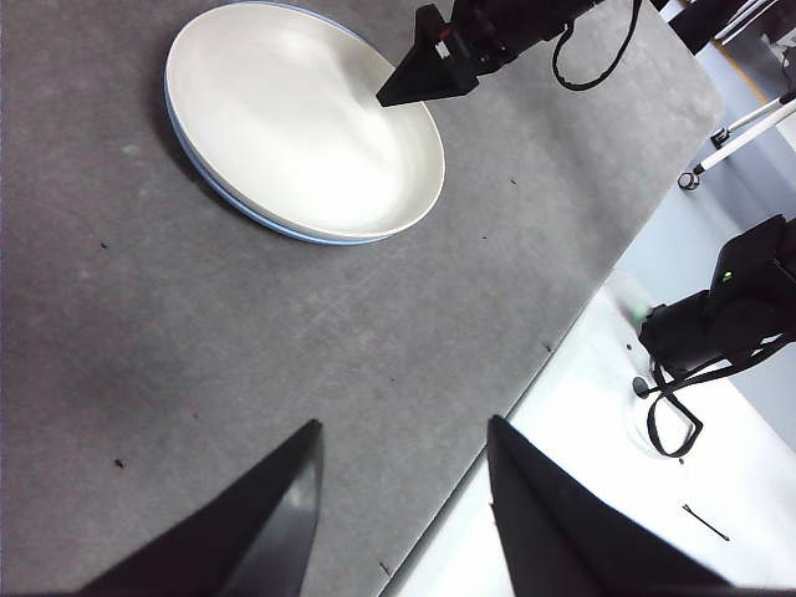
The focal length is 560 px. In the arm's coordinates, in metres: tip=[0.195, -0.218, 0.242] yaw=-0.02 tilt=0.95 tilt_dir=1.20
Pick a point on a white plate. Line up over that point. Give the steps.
White plate: at (280, 121)
Spot straight below the gripper: (226, 543)
Offset right in the image ≈ -0.007 m, after correcting for the viewing angle (in raw pixels, the point is right of the landing spot)
Offset up in the image ≈ 0.281 m
Image right, in the arm's axes = (cos(yaw), sin(yaw)) = (cos(-0.02), sin(-0.02)) = (1.000, -0.020)
Image up, in the arm's axes = (-sin(yaw), cos(yaw)) = (0.020, 1.000)
Move = offset right × image right + offset up × image up = -0.007 × (1.000, -0.020) + 0.281 × (0.020, 1.000) = (-0.001, 0.281) m
Goal = tip + move = (0.195, -0.218) + (-0.001, 0.281) = (0.194, 0.063) m
Length of the move = √((-0.001)² + 0.281²) = 0.281 m
Lined up before the move (within 0.02 m)? 0.281 ≥ 0.02, so no
